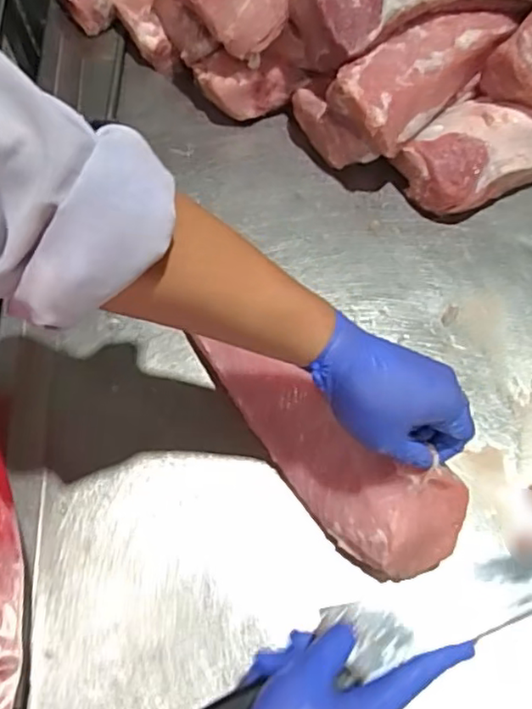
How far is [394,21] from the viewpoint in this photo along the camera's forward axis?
2.079 ft

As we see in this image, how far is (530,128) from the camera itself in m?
0.653

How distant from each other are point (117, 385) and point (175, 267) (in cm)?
25.2

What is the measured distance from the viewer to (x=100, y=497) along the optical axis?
53.8 cm

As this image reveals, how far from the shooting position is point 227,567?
517 millimetres

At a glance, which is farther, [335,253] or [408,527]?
[335,253]

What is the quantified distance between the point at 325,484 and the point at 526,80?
0.477 m

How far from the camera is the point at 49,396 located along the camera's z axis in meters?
0.578

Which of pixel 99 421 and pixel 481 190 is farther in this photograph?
pixel 481 190

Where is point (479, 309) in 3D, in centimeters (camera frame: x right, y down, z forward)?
(21.8, -4.7, 62.1)

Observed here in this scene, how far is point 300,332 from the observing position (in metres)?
0.403

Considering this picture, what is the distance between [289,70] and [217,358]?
40.3cm

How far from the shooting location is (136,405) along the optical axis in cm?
57.9

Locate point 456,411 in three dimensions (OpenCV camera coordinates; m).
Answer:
(0.133, 0.039, 0.431)

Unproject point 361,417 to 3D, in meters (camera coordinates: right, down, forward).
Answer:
(0.066, 0.042, 0.428)

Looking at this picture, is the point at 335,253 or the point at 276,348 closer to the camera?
the point at 276,348

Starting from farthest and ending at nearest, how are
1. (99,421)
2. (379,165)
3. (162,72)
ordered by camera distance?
(162,72), (379,165), (99,421)

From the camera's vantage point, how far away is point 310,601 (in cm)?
50.0

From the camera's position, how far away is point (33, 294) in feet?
1.110

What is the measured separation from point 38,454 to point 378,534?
29.8 centimetres

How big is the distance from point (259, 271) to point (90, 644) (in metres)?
0.318

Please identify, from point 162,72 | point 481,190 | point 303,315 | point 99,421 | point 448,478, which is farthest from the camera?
point 162,72

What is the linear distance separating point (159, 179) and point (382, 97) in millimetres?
369
